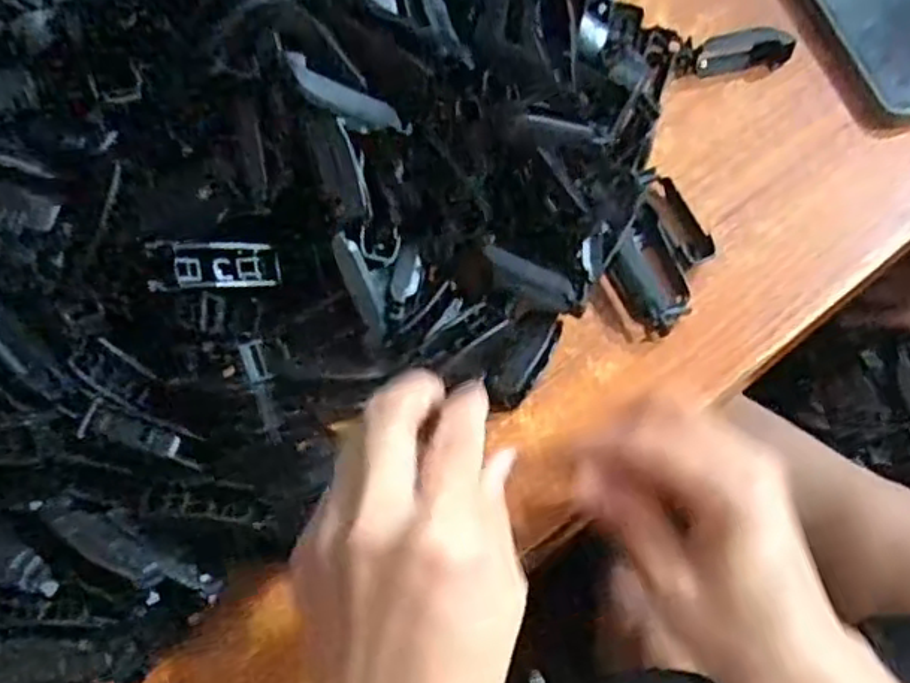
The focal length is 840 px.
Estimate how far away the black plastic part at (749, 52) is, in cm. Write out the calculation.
Endpoints: (691, 57), (796, 45)
Real span ≈ 5.4 cm
Apparent span = √((796 − 691)² + (57 − 45)²) = 106 px
Distance = focal length × real span / apparent span = 840 × 5.4 / 106 = 42.8 cm
